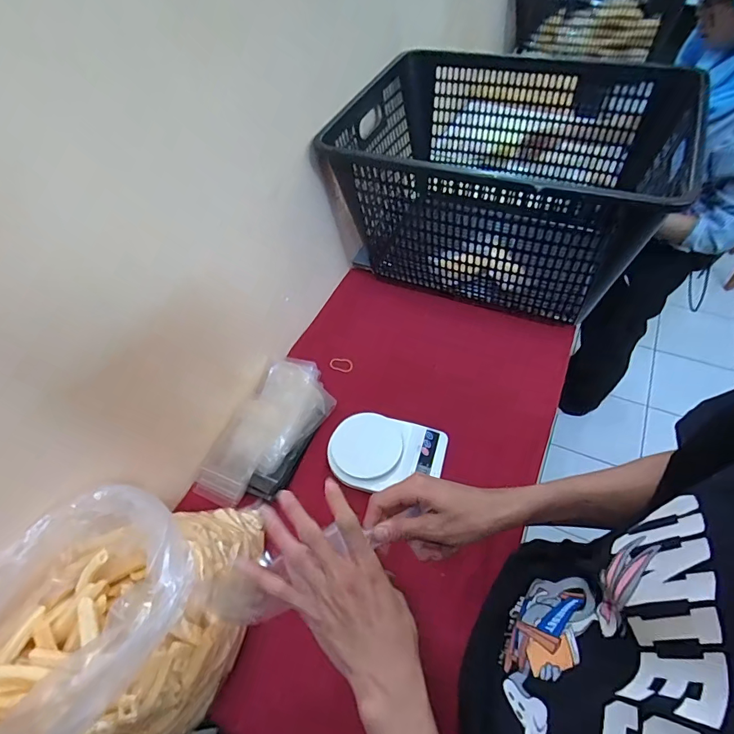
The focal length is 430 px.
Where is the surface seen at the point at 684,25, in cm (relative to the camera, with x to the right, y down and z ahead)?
(104.1, -111.8, 142.2)

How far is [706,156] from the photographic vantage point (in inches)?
33.21

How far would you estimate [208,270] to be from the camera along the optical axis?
2.222 ft

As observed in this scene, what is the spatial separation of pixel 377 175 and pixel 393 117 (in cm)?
30.2

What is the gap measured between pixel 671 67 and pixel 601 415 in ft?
3.931

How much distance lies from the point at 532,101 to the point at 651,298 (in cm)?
64.4

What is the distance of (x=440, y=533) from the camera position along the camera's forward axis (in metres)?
0.416

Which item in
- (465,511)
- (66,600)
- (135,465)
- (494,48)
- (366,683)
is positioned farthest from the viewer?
(494,48)

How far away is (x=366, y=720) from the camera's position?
1.113ft

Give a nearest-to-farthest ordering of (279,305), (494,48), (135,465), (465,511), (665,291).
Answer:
(465,511), (135,465), (279,305), (665,291), (494,48)

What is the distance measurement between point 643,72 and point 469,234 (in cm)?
46.7

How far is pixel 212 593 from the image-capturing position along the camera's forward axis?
41.4 cm

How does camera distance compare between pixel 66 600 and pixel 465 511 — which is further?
pixel 66 600

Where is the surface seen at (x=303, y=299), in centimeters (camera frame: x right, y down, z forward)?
(-13.0, -13.8, 88.4)

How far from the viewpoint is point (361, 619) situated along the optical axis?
37.1 centimetres

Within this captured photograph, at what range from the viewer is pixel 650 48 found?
4.613 feet

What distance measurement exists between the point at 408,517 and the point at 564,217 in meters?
0.471

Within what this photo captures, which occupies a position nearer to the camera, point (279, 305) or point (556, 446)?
point (279, 305)

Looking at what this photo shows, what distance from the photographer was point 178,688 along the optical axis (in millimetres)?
428

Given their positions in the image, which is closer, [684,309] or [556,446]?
[556,446]

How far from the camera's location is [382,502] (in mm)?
442

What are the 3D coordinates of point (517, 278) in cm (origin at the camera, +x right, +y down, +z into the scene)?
(26.2, -15.5, 75.9)

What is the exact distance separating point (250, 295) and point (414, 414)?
13.68 inches
